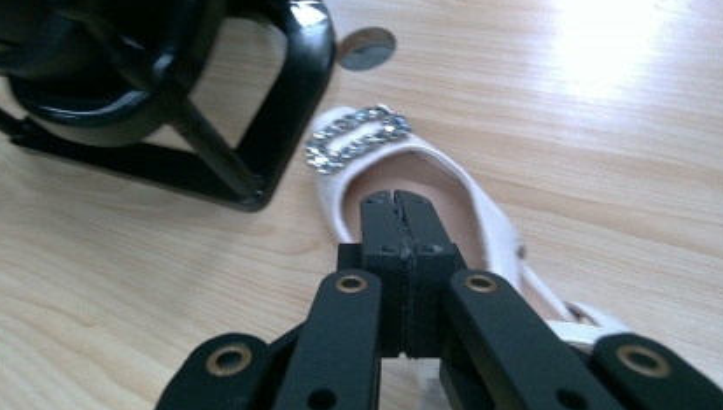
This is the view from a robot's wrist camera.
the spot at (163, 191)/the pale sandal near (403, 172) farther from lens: spot at (163, 191)
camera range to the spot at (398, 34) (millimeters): 300
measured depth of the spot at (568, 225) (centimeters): 20.1
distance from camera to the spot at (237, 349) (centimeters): 5.8
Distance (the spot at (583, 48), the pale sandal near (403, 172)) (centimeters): 16.2
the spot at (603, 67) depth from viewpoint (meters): 0.242
